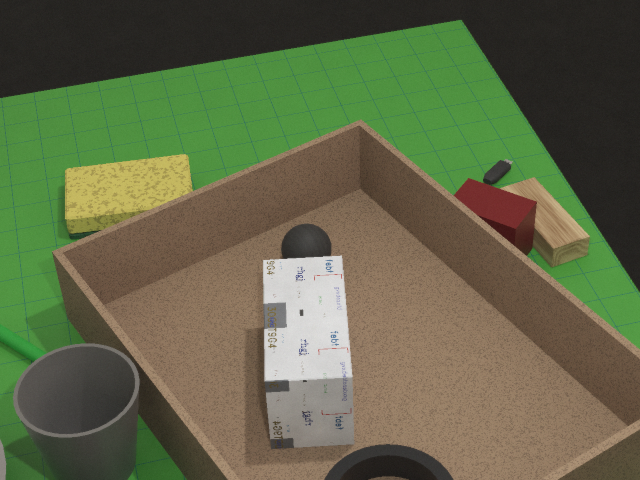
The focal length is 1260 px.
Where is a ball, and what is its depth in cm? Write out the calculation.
Location: (306, 242)
Edge pixels: (282, 241), (329, 239)
Size in pixels = √((329 − 282)² + (241 − 239)²) = 47 px
True size ≈ 3.9 cm
Distance = focal length × true size / size in pixels = 1260 × 3.9 / 47 = 104.6 cm
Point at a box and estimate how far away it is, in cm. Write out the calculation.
Location: (307, 353)
Edge pixels: (301, 258), (312, 446)
Size in pixels = √((312 − 301)² + (446 − 258)²) = 188 px
True size ≈ 14.6 cm
Distance = focal length × true size / size in pixels = 1260 × 14.6 / 188 = 97.9 cm
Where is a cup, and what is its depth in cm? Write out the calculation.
Location: (80, 405)
Edge pixels: (16, 411), (137, 411)
Size in pixels = 137 − 16 = 121 px
True size ≈ 8.2 cm
Distance = focal length × true size / size in pixels = 1260 × 8.2 / 121 = 85.4 cm
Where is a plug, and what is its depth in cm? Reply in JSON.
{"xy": [497, 172], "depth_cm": 116.4}
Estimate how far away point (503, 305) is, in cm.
102.5
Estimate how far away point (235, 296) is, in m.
1.060
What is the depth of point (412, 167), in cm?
106.6
